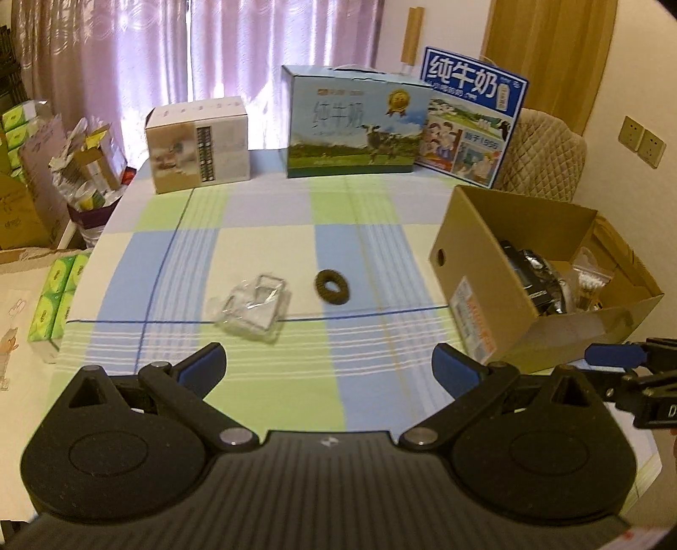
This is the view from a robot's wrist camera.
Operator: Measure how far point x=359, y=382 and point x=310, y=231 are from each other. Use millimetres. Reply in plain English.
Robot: Taking depth into account, point x=359, y=382 and point x=310, y=231 are 234mm apart.
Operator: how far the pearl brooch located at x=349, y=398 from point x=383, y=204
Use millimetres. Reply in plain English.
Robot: I can't tell, because I don't see any pearl brooch.
